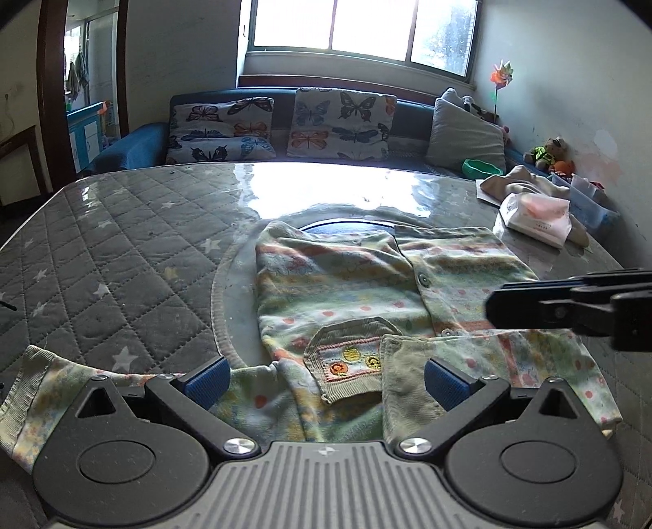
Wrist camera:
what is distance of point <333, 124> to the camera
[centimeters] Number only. 158.8
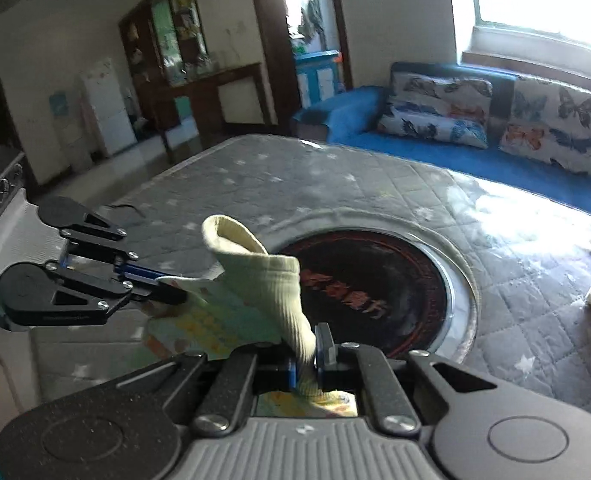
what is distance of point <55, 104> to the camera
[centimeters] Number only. 341.1
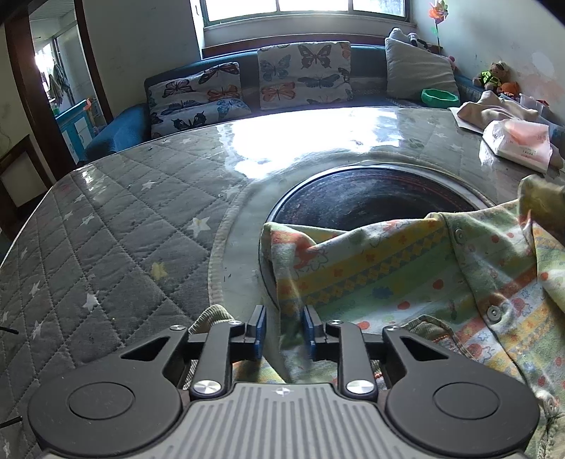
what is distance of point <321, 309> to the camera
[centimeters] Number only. 16.6
